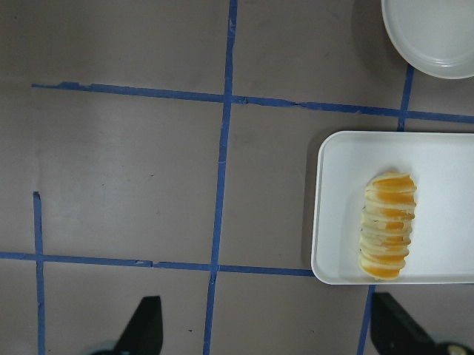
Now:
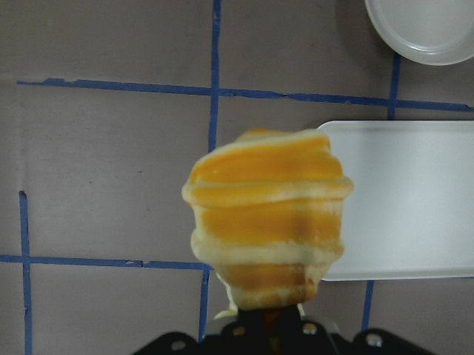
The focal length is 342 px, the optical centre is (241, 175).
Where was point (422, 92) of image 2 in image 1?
[433, 104]
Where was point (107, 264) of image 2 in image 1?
[118, 263]
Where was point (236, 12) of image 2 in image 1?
[251, 20]
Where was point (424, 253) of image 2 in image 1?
[426, 261]
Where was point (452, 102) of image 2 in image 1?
[463, 114]
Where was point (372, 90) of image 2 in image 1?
[384, 101]
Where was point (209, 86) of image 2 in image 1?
[222, 93]
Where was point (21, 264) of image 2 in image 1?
[34, 262]
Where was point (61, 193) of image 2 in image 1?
[74, 194]
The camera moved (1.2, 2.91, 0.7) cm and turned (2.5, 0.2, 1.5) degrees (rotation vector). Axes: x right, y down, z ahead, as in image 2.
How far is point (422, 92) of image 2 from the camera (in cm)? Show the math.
Same point in image 1: (433, 104)
Lens distortion: small
Corrected for the turn = (433, 104) rotated by (-2.5, -0.2, -1.5) degrees = (428, 115)
Parallax in y = 115 - 92 = 23 px
Pixels from centre = 115 - 175 = -60 px
Depth = (focal length * move down - pixels from centre * move ahead) / parallax = (342 * 2.91 - (-60) * 0.7) / 23 = (995.22 - (-42)) / 23 = 1037.22 / 23 = 45.1 cm
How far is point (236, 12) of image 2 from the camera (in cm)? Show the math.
Same point in image 1: (251, 20)
Lens distortion: small
Corrected for the turn = (251, 20) rotated by (-2.5, -0.2, -1.5) degrees = (246, 37)
Parallax in y = 37 - 12 = 25 px
Pixels from centre = 37 - 175 = -138 px
Depth = (focal length * move down - pixels from centre * move ahead) / parallax = (342 * 2.91 - (-138) * 0.7) / 25 = (995.22 - (-96.6)) / 25 = 1091.82 / 25 = 43.7 cm
